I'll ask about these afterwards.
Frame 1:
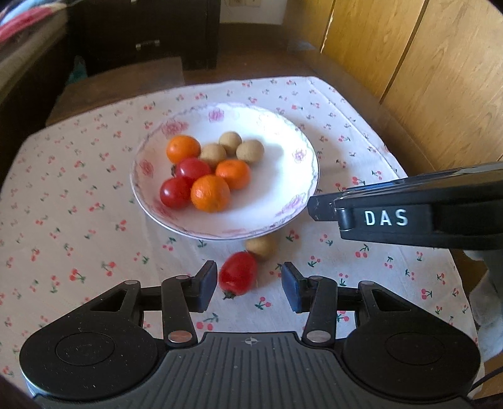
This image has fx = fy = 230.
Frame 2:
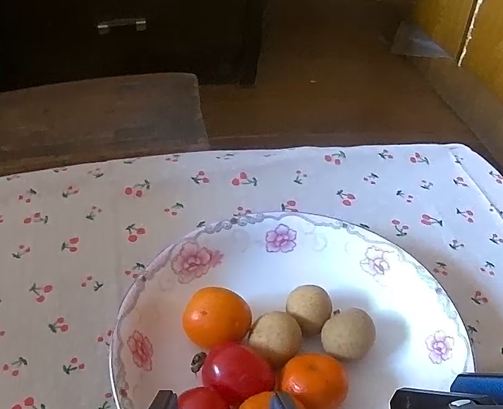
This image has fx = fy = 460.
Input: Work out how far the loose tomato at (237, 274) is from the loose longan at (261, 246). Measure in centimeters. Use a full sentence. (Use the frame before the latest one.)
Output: From the loose tomato at (237, 274) to the loose longan at (261, 246) it is 3.3 centimetres.
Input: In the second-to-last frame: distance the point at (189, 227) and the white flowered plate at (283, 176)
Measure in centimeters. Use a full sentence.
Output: As the crow flies, the point at (189, 227) to the white flowered plate at (283, 176) is 11.3 centimetres.
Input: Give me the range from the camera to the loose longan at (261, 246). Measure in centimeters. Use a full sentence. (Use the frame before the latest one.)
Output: Relative to the camera, the loose longan at (261, 246) sits at a depth of 19.5 centimetres.
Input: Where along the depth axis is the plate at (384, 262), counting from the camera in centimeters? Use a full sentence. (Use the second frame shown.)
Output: From where the picture was taken, the plate at (384, 262) is about 27.5 centimetres away.
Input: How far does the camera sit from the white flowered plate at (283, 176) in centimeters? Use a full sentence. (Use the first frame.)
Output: The white flowered plate at (283, 176) has a depth from the camera of 24.8 centimetres.
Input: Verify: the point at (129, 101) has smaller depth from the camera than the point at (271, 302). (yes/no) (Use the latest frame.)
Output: No
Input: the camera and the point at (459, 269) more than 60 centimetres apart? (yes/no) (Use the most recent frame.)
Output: No
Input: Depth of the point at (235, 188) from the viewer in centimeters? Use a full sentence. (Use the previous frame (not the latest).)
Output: In camera coordinates, the point at (235, 188) has a depth of 22.2 centimetres.
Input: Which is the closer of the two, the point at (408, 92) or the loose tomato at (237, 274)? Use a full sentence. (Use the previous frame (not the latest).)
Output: Comparing the point at (408, 92) with the loose tomato at (237, 274), the nearer to the camera is the loose tomato at (237, 274).
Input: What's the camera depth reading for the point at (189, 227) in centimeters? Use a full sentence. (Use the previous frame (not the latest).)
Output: Seen from the camera, the point at (189, 227) lies at a depth of 19.6 centimetres.
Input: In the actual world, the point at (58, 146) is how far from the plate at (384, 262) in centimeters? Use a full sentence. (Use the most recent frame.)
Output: Measured point to point, the point at (58, 146) and the plate at (384, 262) are 29.3 centimetres apart.
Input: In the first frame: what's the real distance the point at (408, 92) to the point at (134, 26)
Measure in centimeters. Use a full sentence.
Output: Taking depth into account, the point at (408, 92) and the point at (134, 26) are 96.8 centimetres apart.
